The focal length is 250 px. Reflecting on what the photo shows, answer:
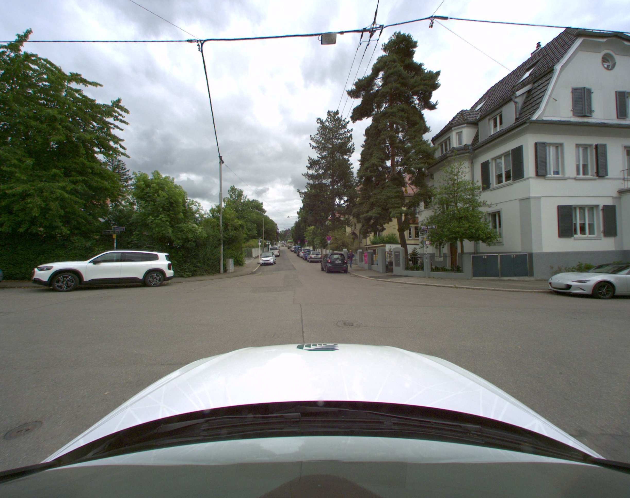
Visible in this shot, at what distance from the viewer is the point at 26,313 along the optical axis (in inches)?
248

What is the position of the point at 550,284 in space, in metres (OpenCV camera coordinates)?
(9.21, 1.38, 9.85)

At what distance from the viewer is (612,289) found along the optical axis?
861 centimetres

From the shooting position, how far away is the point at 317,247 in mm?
49606

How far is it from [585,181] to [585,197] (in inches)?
34.7

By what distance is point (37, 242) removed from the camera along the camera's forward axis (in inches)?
474

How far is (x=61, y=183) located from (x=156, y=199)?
12.7 feet

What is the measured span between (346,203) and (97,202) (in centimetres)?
2845

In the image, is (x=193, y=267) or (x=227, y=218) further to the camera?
(x=227, y=218)

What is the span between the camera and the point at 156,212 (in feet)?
46.9

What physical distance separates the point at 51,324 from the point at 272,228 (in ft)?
200

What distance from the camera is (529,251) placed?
1341 cm

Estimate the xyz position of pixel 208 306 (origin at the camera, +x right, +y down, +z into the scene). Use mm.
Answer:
(-3063, 1633, 7188)

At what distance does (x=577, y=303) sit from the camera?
740 cm

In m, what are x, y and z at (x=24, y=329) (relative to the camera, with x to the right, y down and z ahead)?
(-5.84, 1.60, 5.00)

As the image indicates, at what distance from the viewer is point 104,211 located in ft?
49.0

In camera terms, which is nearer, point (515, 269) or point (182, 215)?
point (515, 269)

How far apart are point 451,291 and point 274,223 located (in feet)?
194

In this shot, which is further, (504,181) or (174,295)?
(504,181)

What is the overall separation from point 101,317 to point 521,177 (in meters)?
18.9

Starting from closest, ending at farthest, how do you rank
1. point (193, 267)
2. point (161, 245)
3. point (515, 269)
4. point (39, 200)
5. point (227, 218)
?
point (39, 200)
point (515, 269)
point (161, 245)
point (193, 267)
point (227, 218)

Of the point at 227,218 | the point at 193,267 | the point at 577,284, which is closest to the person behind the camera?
the point at 577,284

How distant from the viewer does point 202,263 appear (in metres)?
17.3
